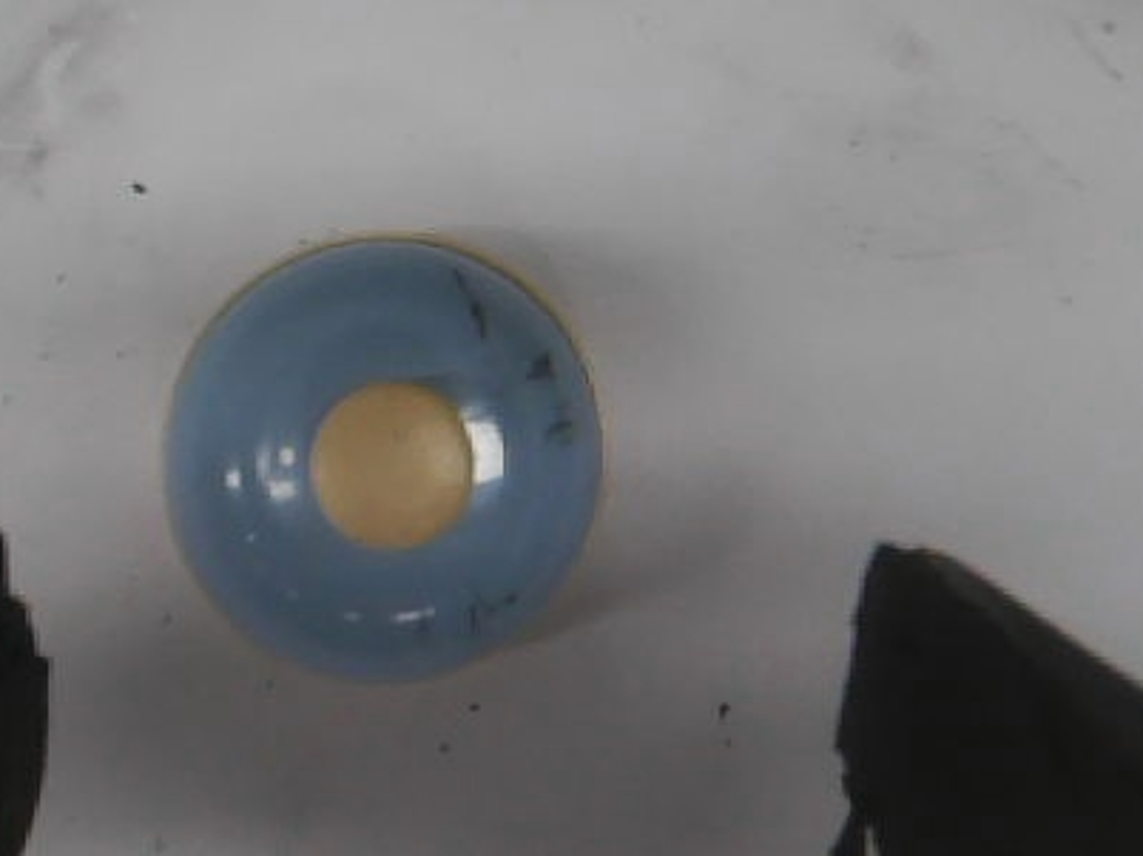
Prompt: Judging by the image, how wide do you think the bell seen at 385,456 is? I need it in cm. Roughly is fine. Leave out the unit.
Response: 6

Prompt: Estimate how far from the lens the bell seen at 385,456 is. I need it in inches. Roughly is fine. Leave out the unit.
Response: 7

